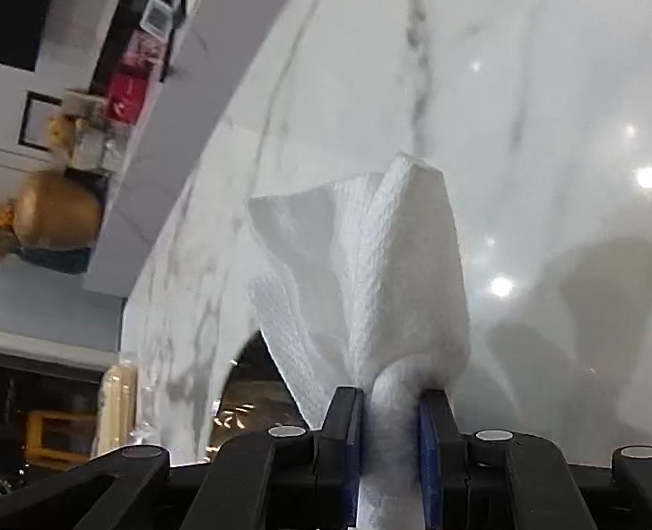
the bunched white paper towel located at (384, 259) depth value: 13.4 centimeters
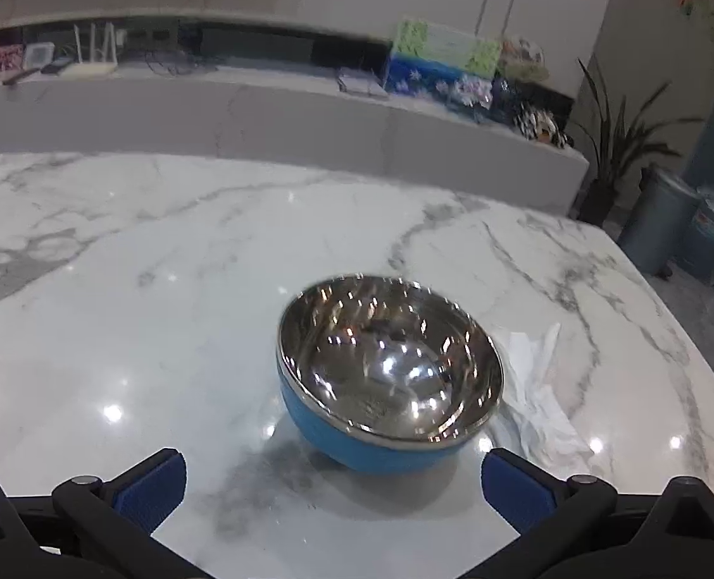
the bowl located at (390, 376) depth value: 28.5 centimeters
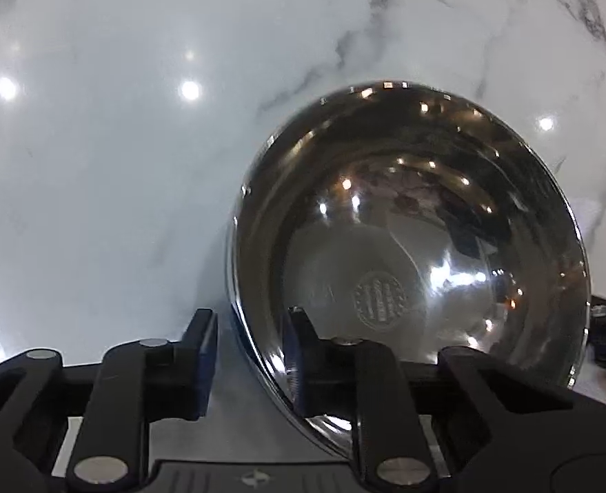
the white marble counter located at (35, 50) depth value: 21.9 centimeters
